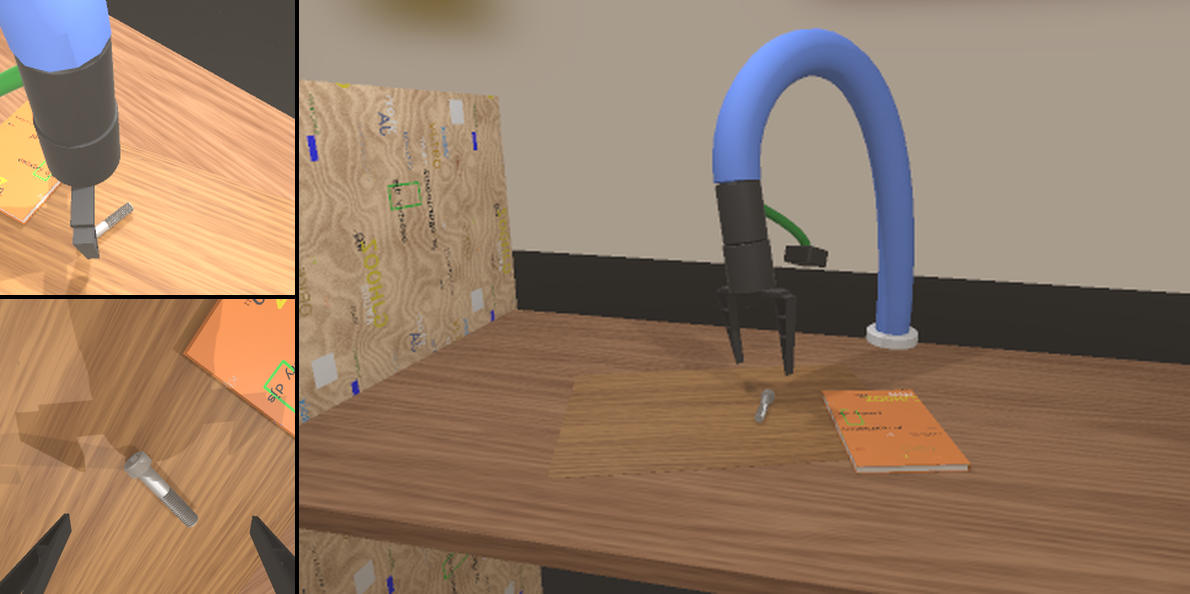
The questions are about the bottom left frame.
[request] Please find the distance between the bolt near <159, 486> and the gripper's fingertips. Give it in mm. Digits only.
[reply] 43
